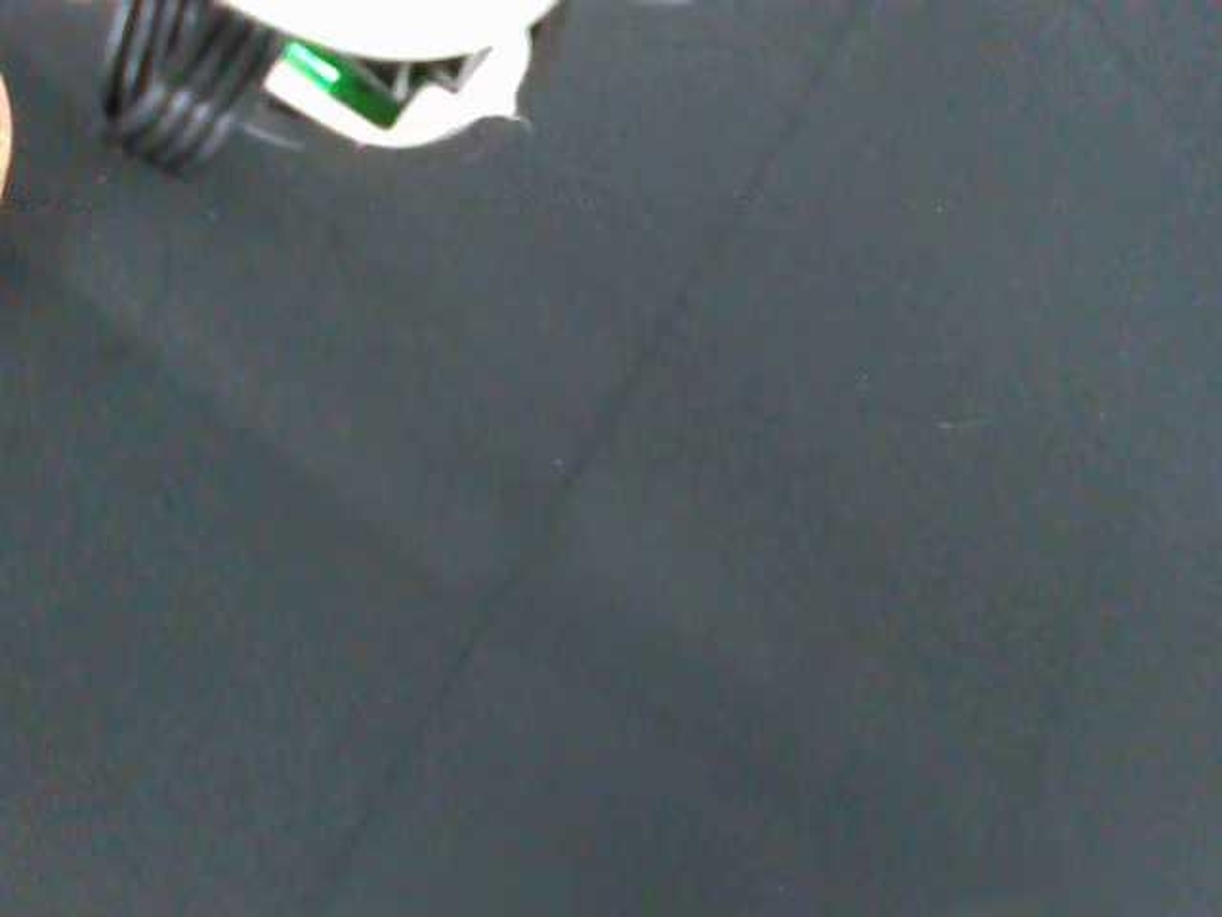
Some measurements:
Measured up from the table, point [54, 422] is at 0 cm.
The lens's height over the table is 30 cm.
